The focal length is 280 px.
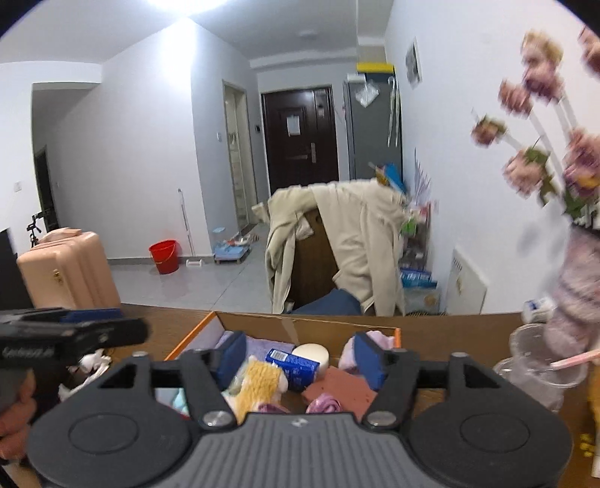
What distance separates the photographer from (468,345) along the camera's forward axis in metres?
0.44

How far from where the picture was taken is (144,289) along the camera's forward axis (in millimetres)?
2470

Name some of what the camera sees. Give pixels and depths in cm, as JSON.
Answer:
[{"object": "dark entrance door", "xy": [300, 135], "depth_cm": 419.3}, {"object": "chair", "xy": [315, 263], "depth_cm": 106.7}, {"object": "red bucket", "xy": [163, 256], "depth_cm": 271.4}, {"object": "beige coat", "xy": [360, 240], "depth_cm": 99.0}, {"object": "grey fridge", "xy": [371, 128], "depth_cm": 247.7}, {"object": "wooden table", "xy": [450, 330], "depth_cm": 48.5}]

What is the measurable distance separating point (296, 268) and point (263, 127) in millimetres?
3976

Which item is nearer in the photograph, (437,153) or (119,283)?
(437,153)

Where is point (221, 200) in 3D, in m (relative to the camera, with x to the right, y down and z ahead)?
(-0.920, -0.813, 3.030)

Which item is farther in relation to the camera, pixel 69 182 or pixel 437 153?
pixel 69 182

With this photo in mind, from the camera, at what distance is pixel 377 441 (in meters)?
0.05

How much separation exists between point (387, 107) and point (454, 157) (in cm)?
157.5

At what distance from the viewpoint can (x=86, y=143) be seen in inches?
96.45

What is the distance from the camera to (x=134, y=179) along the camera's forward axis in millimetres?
2595

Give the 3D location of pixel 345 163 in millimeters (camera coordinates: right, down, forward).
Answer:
(712, -1746, 4266)

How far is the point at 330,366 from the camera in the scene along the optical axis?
0.40 metres

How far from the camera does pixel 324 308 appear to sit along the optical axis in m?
0.94

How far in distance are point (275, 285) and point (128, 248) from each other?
2810 mm

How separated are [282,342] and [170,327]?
0.928ft

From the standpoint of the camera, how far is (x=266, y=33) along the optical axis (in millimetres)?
2548
